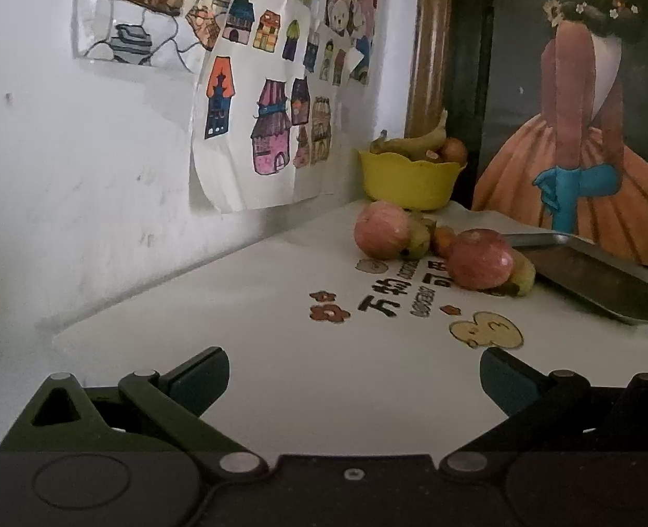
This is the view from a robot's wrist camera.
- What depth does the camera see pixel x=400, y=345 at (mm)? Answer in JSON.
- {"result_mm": 262}
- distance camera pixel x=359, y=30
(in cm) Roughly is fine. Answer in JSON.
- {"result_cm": 62}
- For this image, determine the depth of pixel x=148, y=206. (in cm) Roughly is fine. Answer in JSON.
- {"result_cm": 29}
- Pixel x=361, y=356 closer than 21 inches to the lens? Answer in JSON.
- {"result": true}
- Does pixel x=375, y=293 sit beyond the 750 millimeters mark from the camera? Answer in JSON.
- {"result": false}
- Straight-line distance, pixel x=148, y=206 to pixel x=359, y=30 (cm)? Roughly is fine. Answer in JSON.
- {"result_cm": 54}
